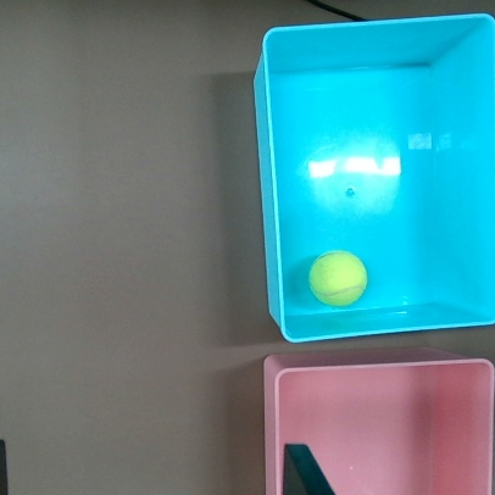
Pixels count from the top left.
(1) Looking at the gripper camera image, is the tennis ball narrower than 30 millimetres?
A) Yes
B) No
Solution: B) No
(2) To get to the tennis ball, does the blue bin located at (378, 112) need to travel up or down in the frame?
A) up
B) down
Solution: B) down
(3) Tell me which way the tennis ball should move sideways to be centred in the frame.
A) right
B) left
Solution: B) left
